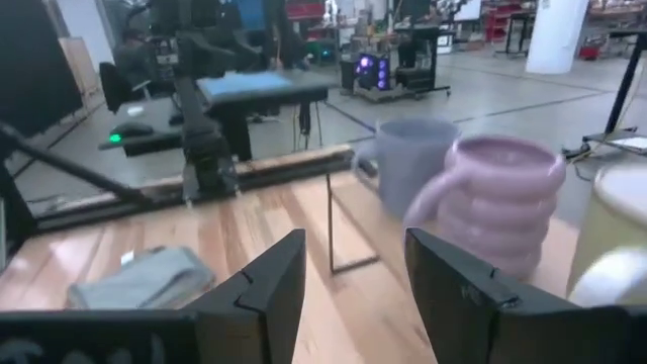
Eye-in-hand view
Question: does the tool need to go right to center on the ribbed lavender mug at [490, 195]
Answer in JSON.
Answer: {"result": true}

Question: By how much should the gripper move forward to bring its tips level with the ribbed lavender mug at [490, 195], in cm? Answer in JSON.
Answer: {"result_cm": 12.8}

